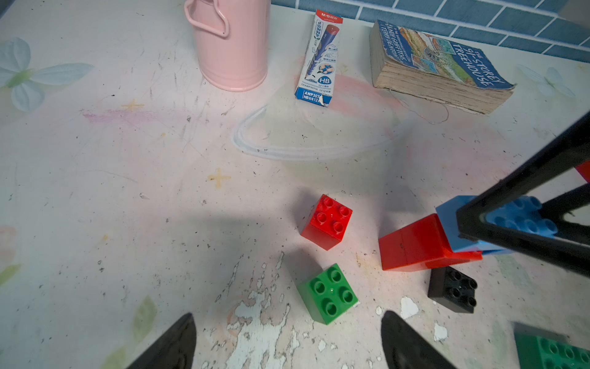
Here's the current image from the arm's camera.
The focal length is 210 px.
Input: From the wrist camera's point of view, how high or low is the book at (x=425, y=65) relative to the gripper's aim in inches?
Output: 4.4 up
Input: What's the camera depth reading for the green cube at (x=328, y=296) in inches?
Output: 6.4
Input: Measure the sideways offset of the green cube at (x=328, y=296) from the jaws. In inches, please.
Output: 1.2 to the right
